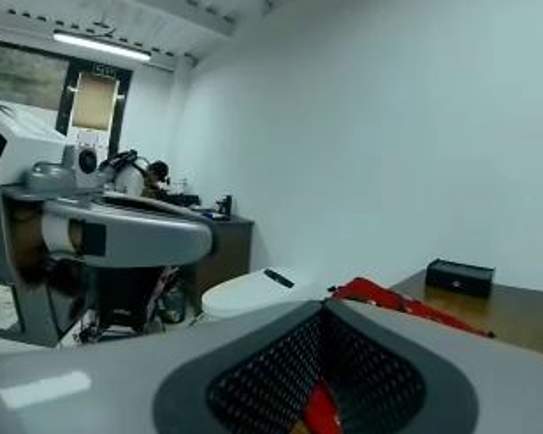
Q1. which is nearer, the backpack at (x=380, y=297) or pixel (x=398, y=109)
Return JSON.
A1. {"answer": "backpack at (x=380, y=297)"}

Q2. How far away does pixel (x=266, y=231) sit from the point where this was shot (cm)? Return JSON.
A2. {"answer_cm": 211.6}

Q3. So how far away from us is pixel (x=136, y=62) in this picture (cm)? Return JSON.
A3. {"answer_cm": 391.4}

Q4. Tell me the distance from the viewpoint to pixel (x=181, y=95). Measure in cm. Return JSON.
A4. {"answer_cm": 403.4}

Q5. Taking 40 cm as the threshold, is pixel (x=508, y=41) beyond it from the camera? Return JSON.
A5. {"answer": true}

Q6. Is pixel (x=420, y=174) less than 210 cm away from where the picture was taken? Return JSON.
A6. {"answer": true}

